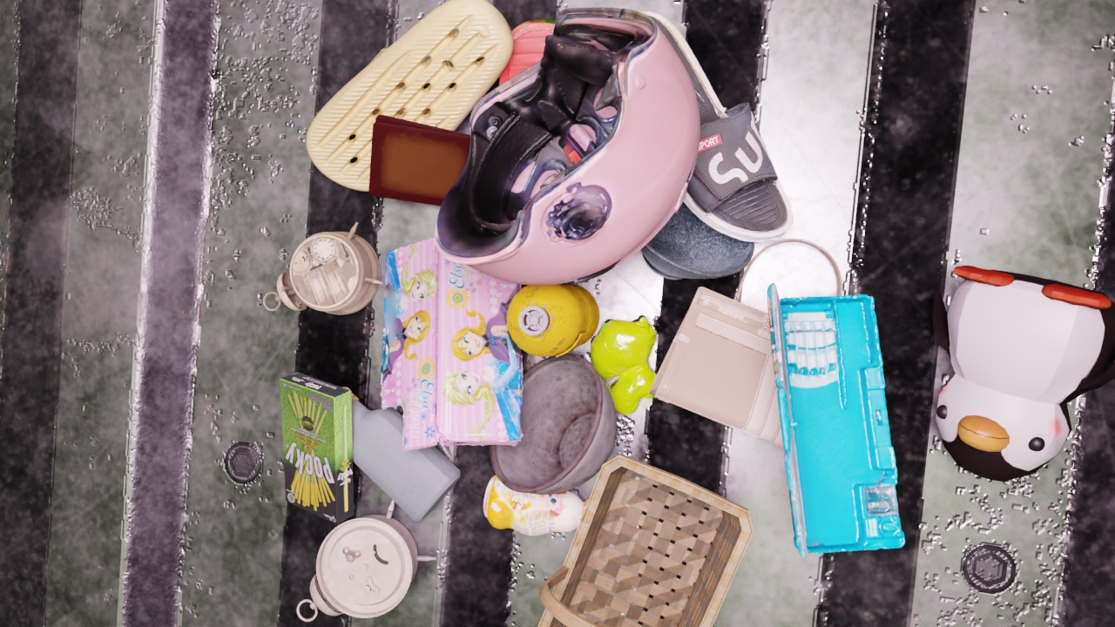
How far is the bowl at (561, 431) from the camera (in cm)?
79.8
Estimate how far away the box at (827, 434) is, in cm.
70.2
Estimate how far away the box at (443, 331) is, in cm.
80.5
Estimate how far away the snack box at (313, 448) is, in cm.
86.1
